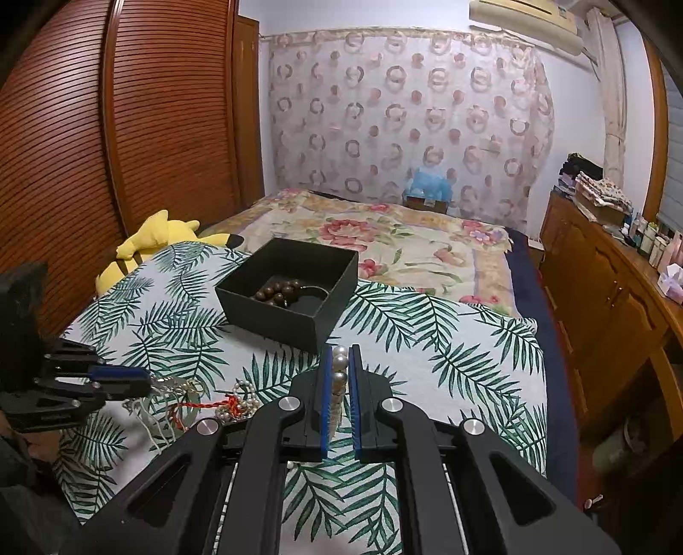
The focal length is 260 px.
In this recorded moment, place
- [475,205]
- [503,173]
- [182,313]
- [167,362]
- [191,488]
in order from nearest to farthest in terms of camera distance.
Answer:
[191,488] < [167,362] < [182,313] < [503,173] < [475,205]

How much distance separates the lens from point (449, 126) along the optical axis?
155.6cm

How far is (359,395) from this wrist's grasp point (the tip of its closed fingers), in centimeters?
4.4

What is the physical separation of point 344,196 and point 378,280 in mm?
1522

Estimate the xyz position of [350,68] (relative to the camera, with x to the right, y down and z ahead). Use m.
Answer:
(0.080, -1.698, 1.509)

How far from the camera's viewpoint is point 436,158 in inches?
68.47

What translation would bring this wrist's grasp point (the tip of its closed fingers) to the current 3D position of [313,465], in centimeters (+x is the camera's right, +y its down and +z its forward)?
(-2.3, 10.8, 4.9)

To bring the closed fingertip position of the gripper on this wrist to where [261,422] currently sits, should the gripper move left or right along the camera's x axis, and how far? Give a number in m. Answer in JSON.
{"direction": "left", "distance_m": 0.024}

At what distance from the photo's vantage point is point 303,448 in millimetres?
66

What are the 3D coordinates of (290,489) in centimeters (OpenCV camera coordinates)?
(-4.0, 15.9, 16.1)

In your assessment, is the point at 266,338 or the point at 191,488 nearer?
the point at 191,488

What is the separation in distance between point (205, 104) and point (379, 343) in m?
1.339

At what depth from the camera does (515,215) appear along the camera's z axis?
1.662 meters

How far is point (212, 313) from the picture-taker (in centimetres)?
32.4

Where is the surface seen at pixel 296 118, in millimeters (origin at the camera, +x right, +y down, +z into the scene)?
(-378, -1448, 1890)

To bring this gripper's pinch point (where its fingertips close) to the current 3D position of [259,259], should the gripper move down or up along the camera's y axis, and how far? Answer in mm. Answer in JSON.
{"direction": "up", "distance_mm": 75}

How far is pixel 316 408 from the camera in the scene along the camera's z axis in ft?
0.260

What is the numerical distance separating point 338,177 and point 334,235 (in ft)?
3.874

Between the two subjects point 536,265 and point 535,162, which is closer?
point 535,162

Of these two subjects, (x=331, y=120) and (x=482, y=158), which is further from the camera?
(x=331, y=120)

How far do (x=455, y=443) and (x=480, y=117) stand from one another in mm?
2100

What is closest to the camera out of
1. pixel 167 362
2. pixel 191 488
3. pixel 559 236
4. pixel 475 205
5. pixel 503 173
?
pixel 191 488

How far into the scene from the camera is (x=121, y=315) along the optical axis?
1.032 ft

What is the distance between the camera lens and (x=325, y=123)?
72.77 inches

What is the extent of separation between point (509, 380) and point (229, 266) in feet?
1.419

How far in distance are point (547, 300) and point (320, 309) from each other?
963mm

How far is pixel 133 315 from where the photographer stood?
0.313m
